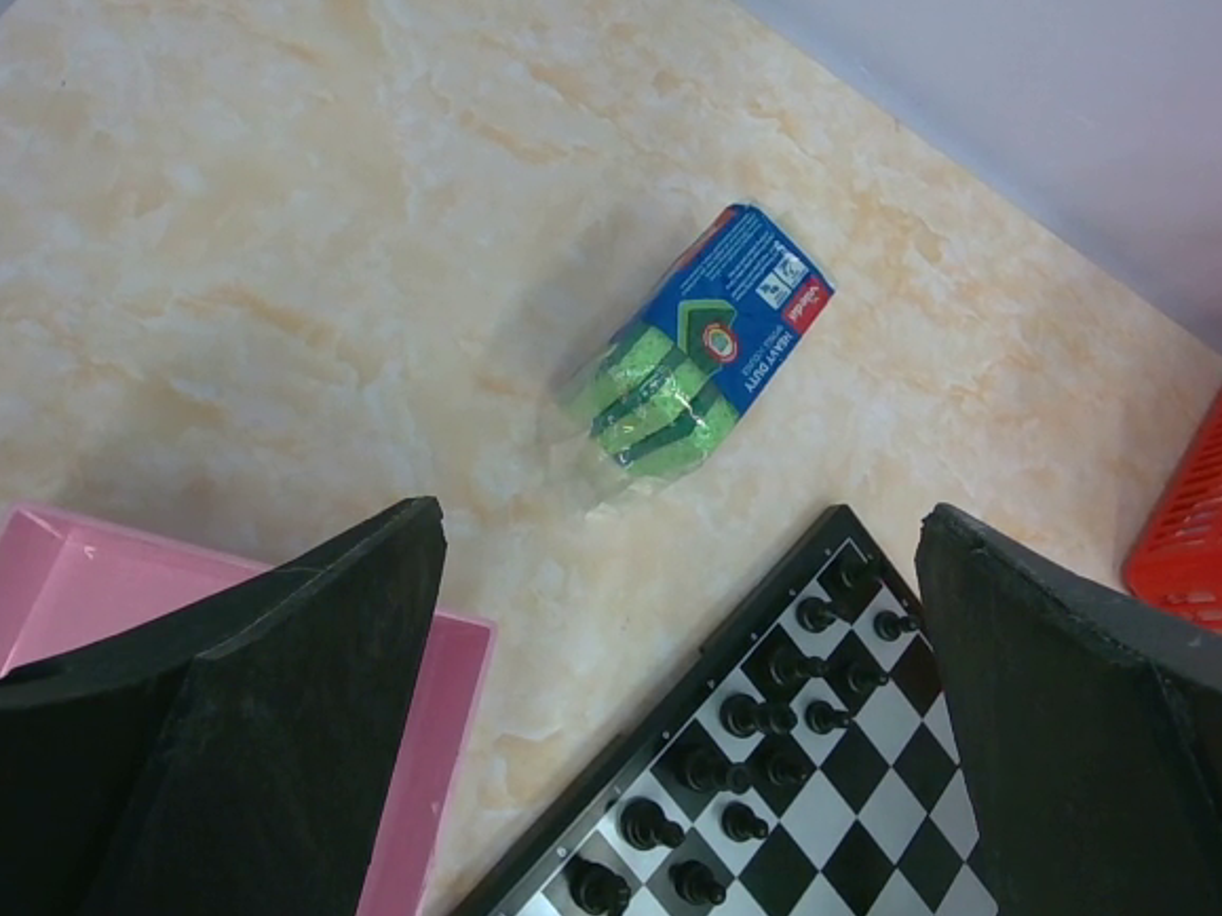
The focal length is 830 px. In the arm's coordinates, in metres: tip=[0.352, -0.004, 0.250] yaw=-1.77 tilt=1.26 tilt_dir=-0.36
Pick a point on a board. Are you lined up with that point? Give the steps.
Board: at (872, 838)
Spot straight below the gripper: (461, 617)
Error right in the image ≈ 0.218 m
Error up in the image ≈ -0.086 m
Image right, in the arm's axes = (cos(yaw), sin(yaw)) = (cos(-1.77), sin(-1.77)) = (-0.198, -0.980)
Image up, in the arm's axes = (-sin(yaw), cos(yaw)) = (0.980, -0.198)
Move = error right * image right + error up * image up = 0.218 * (-0.198, -0.980) + (-0.086) * (0.980, -0.198) = (-0.127, -0.197) m
New position = tip + move = (0.352, -0.004) + (-0.127, -0.197) = (0.225, -0.201) m
Length of the move = sqrt((-0.127)^2 + (-0.197)^2) = 0.234 m
Lined up (within 0.02 m)? 0.234 >= 0.02, so no
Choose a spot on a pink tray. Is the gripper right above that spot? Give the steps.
Pink tray: at (70, 581)
Spot straight below the gripper: (461, 617)
Error right in the image ≈ -0.126 m
Error up in the image ≈ 0.010 m
Image right, in the arm's axes = (cos(yaw), sin(yaw)) = (cos(-1.77), sin(-1.77)) = (-0.198, -0.980)
Image up, in the arm's axes = (-sin(yaw), cos(yaw)) = (0.980, -0.198)
Move = error right * image right + error up * image up = -0.126 * (-0.198, -0.980) + 0.010 * (0.980, -0.198) = (0.035, 0.121) m
New position = tip + move = (0.352, -0.004) + (0.035, 0.121) = (0.387, 0.117) m
Length of the move = sqrt(0.035^2 + 0.121^2) = 0.126 m
Lined up (within 0.02 m)? 0.126 >= 0.02, so no
